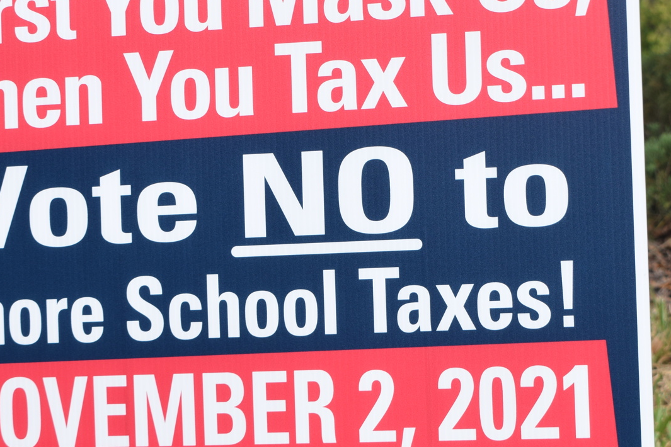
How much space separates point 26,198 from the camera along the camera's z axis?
2.28m

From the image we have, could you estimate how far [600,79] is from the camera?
6.94ft

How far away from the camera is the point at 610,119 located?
6.91ft

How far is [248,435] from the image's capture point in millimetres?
2214

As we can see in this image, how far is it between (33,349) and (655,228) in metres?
4.30

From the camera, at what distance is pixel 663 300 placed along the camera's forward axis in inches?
167

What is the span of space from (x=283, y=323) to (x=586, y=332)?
2.21 ft

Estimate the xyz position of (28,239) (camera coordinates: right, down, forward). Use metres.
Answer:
(-0.71, 0.04, 2.28)

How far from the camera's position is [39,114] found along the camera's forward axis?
229cm

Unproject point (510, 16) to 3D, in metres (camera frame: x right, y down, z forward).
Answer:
(0.39, -0.46, 2.15)

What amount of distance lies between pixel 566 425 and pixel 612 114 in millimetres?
687

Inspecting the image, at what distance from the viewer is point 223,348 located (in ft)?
7.34

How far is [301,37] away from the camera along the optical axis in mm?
2215

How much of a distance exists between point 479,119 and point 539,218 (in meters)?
0.26

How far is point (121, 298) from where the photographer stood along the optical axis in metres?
2.26

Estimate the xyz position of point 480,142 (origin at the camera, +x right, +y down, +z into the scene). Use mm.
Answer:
(322, -180, 2154)

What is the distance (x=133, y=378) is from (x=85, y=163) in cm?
51

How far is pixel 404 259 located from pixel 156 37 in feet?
2.52
